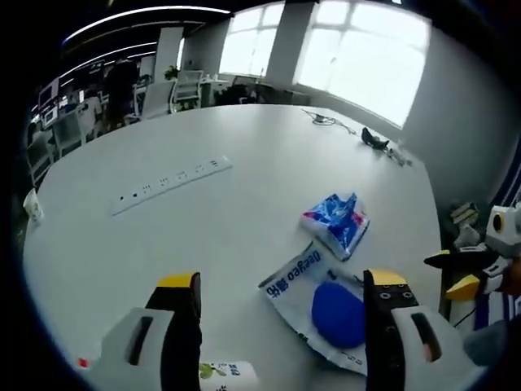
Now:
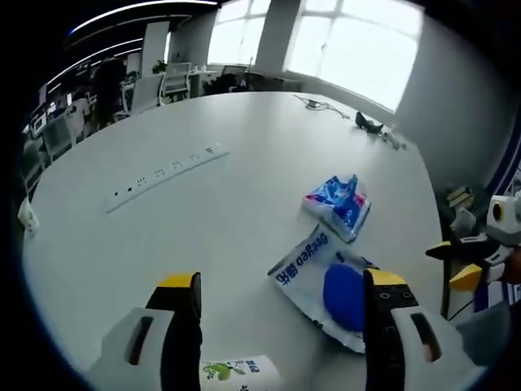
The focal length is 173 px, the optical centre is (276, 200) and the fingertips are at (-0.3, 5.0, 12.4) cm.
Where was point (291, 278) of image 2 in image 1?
[281, 292]
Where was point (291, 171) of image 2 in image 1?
[293, 187]
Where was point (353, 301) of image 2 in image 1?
[342, 319]
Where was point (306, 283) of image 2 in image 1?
[296, 298]
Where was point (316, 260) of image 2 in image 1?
[307, 276]
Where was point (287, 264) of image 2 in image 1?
[278, 278]
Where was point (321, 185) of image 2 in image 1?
[321, 202]
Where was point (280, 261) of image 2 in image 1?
[272, 275]
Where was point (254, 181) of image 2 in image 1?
[256, 195]
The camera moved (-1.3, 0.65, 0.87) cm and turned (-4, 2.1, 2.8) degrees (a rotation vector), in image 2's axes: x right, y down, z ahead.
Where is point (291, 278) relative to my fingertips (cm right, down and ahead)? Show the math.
Same point in image 1: (281, 292)
Lens distortion: too large to triangulate
Depth by eye ≈ 18.8 cm
Right of the camera ≈ 1.9 cm
Down from the camera ≈ 9.2 cm
Offset = (right, down, depth) − fingertips = (1.9, 9.2, 18.8) − (-0.3, 5.0, 12.4) = (2.2, 4.2, 6.4) cm
Between the fingers? no
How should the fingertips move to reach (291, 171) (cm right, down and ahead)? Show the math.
Same point in image 1: (293, 187)
Lens distortion: small
Without the rotation = (293, 187) rotated by (4, -2.1, -2.8) degrees = (286, 174)
Parallax in x = 286 − 291 = -5 px, too small to triangulate
Depth by eye ≈ 36.3 cm
Right of the camera ≈ 3.4 cm
Down from the camera ≈ -6.2 cm
Offset = (right, down, depth) − fingertips = (3.4, -6.2, 36.3) − (-0.3, 5.0, 12.4) = (3.7, -11.2, 23.9) cm
Between the fingers? no
